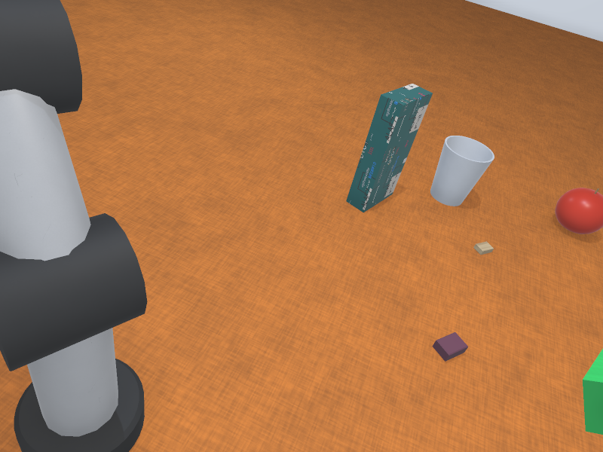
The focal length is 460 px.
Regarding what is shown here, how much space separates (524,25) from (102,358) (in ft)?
7.889

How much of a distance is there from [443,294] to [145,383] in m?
0.395

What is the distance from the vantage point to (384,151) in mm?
672

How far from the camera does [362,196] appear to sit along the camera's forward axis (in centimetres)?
73.1

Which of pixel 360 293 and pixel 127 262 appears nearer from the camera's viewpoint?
pixel 127 262

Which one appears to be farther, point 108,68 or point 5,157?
point 108,68

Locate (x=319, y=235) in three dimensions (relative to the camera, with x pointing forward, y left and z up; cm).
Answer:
(67.7, -2.6, -1.4)

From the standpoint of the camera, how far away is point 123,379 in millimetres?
412

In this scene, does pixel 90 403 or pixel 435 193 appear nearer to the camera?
pixel 90 403

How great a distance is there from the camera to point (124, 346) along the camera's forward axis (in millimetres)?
477

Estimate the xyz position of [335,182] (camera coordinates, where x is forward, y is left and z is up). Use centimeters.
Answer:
(79.4, -5.8, 7.4)

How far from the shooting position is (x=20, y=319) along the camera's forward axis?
0.833ft

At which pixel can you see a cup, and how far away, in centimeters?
(459, 169), 75.6 centimeters

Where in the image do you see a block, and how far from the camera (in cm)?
(483, 248), 71.8 cm

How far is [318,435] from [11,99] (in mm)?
375

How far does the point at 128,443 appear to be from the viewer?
38.7 cm

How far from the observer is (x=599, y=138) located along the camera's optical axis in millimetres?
1210

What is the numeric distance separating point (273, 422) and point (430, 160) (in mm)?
644

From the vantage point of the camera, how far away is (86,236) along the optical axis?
0.287 metres

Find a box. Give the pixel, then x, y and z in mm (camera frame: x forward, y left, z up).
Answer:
(387, 145), at (664, -124, 116)
